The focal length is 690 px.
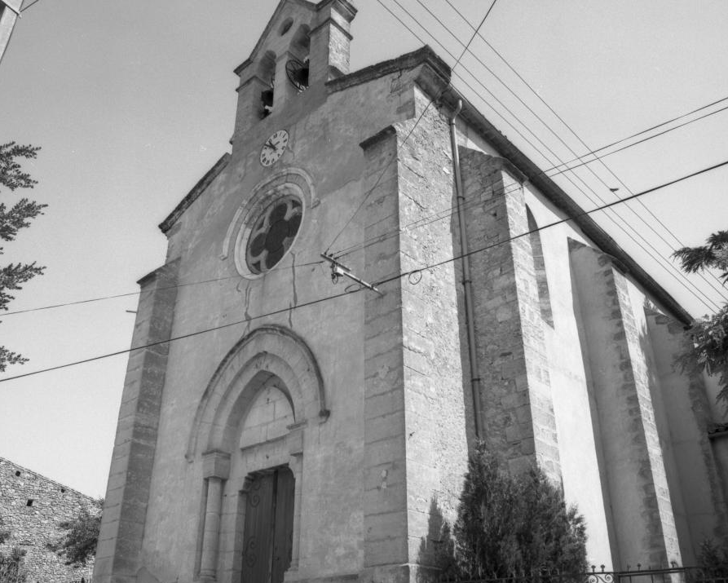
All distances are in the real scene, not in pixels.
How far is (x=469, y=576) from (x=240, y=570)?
4297mm

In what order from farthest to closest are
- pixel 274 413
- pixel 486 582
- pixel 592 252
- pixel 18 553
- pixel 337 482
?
pixel 18 553
pixel 592 252
pixel 274 413
pixel 337 482
pixel 486 582

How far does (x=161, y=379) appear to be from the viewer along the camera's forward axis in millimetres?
13281

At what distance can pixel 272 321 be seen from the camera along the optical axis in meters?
11.4

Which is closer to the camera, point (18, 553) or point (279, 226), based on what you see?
point (279, 226)

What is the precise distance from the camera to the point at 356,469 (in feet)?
29.1

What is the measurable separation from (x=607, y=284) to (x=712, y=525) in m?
4.88

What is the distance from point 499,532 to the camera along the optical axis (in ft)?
25.5

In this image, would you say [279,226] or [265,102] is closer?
[279,226]

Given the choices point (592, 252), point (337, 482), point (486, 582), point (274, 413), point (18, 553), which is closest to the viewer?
point (486, 582)

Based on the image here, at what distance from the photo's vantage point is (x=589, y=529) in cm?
1074

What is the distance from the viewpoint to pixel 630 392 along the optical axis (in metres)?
12.6

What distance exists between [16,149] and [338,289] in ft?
28.2

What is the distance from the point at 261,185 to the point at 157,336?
3.63 metres

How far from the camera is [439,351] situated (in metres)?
9.51

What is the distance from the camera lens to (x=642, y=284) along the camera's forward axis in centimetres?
1746

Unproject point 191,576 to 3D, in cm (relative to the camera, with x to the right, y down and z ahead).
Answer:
(-266, 438, 1059)

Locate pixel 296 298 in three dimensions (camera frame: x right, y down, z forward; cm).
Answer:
(-109, 12, 1110)

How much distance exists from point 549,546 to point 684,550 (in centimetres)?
622

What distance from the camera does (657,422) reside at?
1411 cm

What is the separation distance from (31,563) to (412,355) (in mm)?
23935

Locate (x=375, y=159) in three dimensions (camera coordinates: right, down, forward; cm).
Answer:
(18, -205, 1067)
